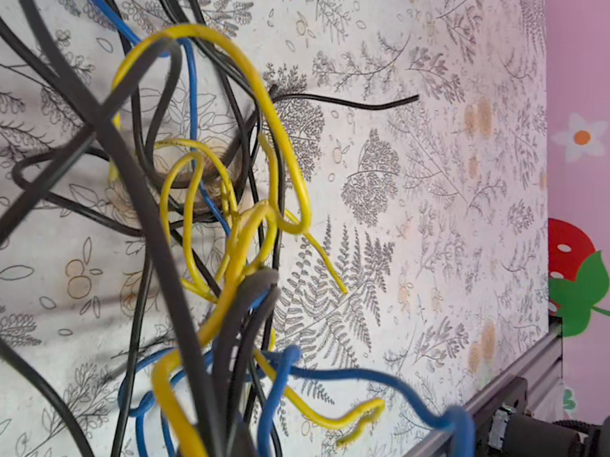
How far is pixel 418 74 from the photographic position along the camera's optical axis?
14.42 inches

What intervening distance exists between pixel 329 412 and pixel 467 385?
0.730ft

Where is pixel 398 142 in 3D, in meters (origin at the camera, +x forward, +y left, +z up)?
(0.344, -0.063, 0.058)

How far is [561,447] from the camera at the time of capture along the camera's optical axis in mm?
453

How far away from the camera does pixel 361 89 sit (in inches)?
11.84

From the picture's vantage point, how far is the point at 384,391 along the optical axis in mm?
340

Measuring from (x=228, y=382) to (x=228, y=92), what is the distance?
0.149 m

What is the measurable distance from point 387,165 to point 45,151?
0.777ft

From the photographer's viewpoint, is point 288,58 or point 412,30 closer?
point 288,58

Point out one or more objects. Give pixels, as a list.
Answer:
- cables [190, 177]

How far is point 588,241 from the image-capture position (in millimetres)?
724

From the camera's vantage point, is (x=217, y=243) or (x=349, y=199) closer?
(x=217, y=243)

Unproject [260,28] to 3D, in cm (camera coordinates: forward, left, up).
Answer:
(22.2, 2.3, 9.2)

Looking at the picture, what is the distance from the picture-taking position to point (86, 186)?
154mm

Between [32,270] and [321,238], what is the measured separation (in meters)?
0.162

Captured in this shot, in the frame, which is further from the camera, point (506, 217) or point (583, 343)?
point (583, 343)

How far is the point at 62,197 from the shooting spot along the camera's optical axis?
0.476 feet

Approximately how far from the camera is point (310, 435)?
272 millimetres
